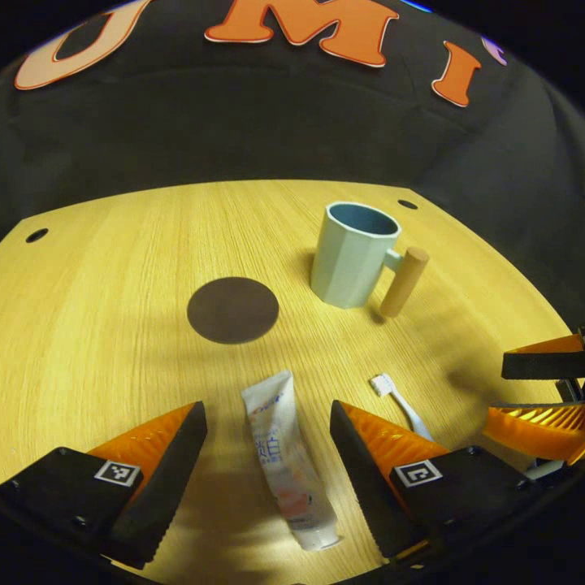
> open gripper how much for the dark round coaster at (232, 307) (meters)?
0.105
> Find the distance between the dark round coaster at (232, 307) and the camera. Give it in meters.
0.295
